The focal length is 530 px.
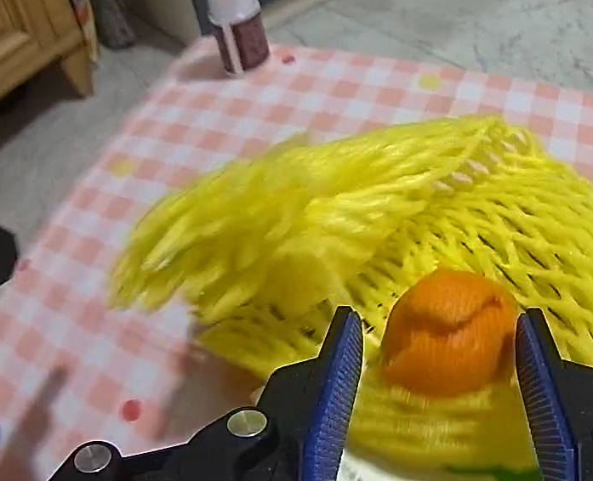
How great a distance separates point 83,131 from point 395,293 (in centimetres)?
109.2

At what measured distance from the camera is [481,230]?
14.0 centimetres

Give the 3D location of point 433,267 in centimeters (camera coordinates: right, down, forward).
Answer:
(3.7, 0.8, 14.0)

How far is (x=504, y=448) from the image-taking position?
0.115 metres

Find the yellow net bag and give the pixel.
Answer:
(431, 214)

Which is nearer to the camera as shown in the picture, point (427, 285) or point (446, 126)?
point (427, 285)

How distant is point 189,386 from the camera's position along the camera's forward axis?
0.708 ft

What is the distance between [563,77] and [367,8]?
50.8 cm

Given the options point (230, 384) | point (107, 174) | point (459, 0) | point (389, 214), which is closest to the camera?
point (389, 214)

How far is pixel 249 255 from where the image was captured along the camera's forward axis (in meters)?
0.144

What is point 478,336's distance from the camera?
0.370ft

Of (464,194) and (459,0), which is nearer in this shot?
(464,194)

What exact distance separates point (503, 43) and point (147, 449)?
3.512ft

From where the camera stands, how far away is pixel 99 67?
1229mm

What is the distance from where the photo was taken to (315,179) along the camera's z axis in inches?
6.02

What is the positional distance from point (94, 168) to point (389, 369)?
0.256 meters

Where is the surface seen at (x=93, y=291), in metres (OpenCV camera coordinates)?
(-0.106, 0.027, 0.257)

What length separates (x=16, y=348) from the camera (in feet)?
0.809
